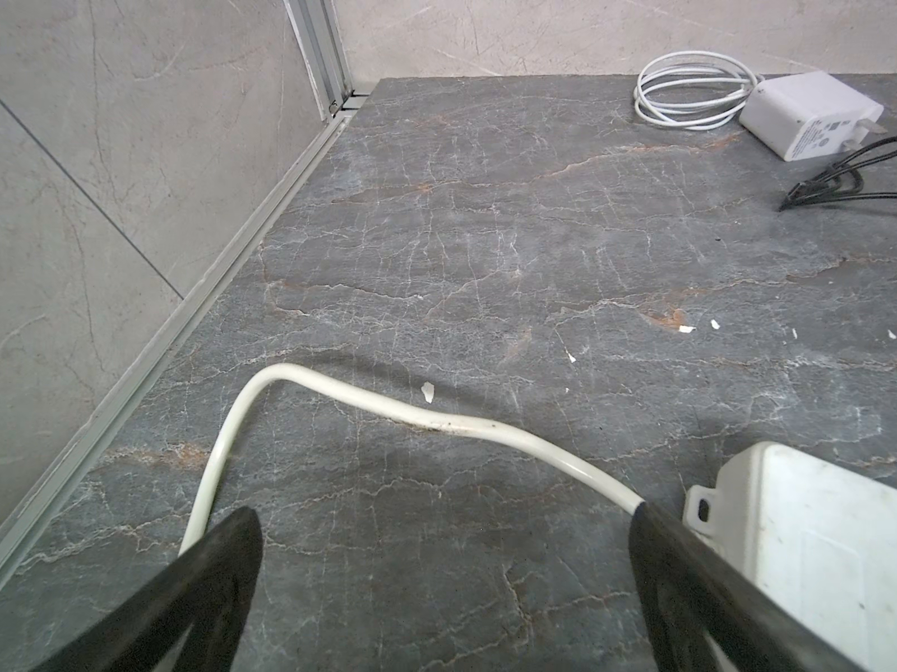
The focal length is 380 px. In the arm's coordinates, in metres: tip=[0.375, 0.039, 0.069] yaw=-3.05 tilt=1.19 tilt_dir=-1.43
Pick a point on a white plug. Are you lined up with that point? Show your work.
White plug: at (810, 117)
Where the gripper would land if lowered vertically: (460, 576)
Offset right in the image: about 0.227 m
Offset up in the image: about 0.213 m
Image right, in the arm's axes = (cos(yaw), sin(yaw)) = (cos(-3.05), sin(-3.05)) = (-0.996, -0.091)
Image up, in the arm's axes = (-sin(yaw), cos(yaw)) = (0.091, -0.996)
Move = offset right * image right + offset up * image up = 0.227 * (-0.996, -0.091) + 0.213 * (0.091, -0.996) = (-0.207, -0.233) m
Target = tip + move = (0.375, 0.039) + (-0.207, -0.233) = (0.168, -0.194) m
Length of the move = sqrt((-0.207)^2 + (-0.233)^2) = 0.312 m
Lined up (within 0.02 m)? 0.312 >= 0.02, so no
